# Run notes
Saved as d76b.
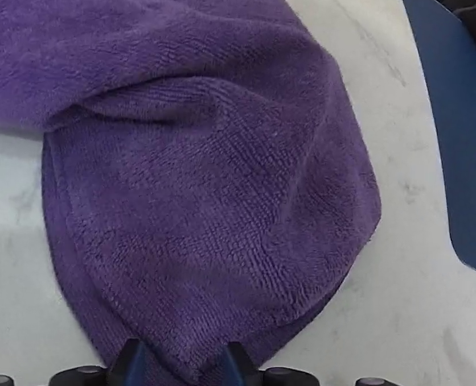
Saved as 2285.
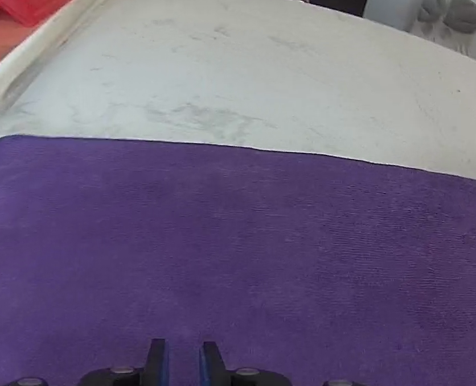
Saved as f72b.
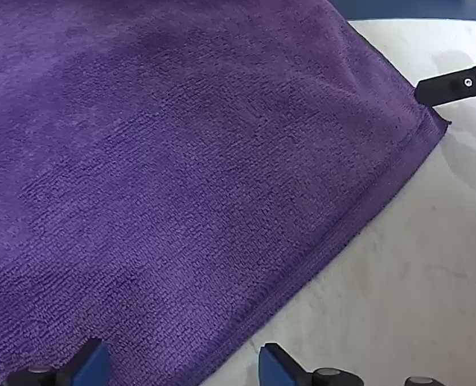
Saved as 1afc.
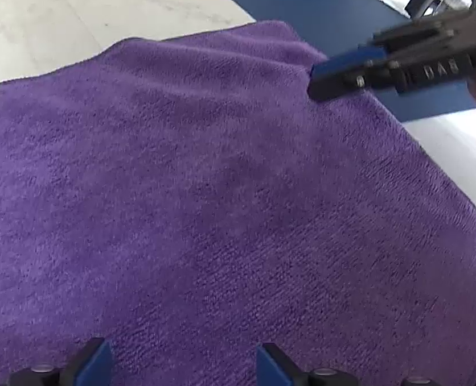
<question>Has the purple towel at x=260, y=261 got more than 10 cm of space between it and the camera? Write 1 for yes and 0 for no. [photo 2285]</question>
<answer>1</answer>
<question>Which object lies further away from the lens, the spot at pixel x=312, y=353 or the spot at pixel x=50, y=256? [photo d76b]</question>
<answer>the spot at pixel x=312, y=353</answer>
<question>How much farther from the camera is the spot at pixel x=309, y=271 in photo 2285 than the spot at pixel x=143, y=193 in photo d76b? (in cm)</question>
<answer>4.3 cm</answer>
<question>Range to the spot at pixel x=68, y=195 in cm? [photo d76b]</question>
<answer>17.5 cm</answer>
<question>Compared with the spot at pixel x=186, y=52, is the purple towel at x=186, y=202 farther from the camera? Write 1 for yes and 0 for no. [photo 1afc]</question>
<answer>0</answer>
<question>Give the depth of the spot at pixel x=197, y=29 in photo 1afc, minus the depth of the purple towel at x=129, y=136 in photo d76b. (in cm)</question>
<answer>14.7 cm</answer>
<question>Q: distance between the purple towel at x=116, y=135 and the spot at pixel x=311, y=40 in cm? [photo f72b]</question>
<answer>15.4 cm</answer>
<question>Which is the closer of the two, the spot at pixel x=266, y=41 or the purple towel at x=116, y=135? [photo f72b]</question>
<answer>the purple towel at x=116, y=135</answer>
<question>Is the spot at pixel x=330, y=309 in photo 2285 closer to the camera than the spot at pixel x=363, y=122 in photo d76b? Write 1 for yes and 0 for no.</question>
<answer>1</answer>
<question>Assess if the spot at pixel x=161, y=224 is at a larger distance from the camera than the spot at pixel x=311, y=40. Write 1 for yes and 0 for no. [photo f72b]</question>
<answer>0</answer>
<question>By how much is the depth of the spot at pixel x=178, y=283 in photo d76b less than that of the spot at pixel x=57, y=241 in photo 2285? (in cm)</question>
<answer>4.2 cm</answer>
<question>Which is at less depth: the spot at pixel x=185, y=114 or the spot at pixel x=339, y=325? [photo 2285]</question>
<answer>the spot at pixel x=339, y=325</answer>
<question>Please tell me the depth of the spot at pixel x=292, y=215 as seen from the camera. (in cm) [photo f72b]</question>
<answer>20.9 cm</answer>
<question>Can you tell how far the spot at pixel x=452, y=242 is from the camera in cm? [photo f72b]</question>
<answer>24.8 cm</answer>
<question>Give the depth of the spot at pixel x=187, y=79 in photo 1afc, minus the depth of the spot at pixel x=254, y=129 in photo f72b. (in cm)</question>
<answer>4.5 cm</answer>
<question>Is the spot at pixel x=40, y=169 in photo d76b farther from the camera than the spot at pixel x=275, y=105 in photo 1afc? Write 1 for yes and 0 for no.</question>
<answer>0</answer>
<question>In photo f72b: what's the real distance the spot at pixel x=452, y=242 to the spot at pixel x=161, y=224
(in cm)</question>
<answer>18.2 cm</answer>
